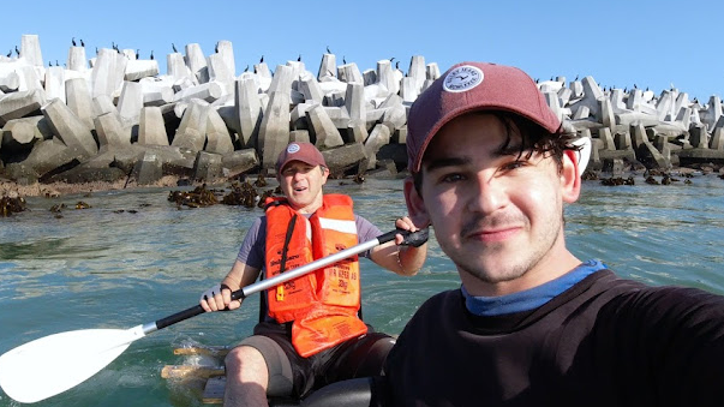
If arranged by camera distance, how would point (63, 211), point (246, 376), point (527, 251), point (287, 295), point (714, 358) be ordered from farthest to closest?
point (63, 211)
point (287, 295)
point (246, 376)
point (527, 251)
point (714, 358)

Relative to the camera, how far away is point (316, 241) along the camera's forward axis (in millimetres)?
3879

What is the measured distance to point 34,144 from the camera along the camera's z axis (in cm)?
1577

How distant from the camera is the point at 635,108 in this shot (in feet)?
94.7

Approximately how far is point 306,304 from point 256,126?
48.8ft

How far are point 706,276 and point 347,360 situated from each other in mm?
5265

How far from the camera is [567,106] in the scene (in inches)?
1117

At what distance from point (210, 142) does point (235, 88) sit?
79.3 inches

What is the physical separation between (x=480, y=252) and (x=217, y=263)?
261 inches

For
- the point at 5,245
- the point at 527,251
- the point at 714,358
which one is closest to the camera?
the point at 714,358

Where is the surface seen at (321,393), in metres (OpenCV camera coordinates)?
(-0.13, 0.59, 1.91)

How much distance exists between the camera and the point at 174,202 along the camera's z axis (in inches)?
504

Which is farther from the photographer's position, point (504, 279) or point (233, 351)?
point (233, 351)

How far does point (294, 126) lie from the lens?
1877cm

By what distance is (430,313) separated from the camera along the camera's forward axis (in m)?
1.68

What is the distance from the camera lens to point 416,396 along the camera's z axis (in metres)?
1.54

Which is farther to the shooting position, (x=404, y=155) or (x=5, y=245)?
(x=404, y=155)

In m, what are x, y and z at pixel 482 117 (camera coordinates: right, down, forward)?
(0.27, -0.20, 1.38)

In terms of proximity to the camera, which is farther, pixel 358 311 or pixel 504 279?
pixel 358 311

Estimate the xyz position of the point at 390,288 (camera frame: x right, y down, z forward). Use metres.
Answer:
(0.31, 0.92, 6.61)

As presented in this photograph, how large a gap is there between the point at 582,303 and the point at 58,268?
734cm

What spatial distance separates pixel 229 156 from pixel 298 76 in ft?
25.8

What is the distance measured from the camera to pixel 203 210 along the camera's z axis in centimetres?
1197
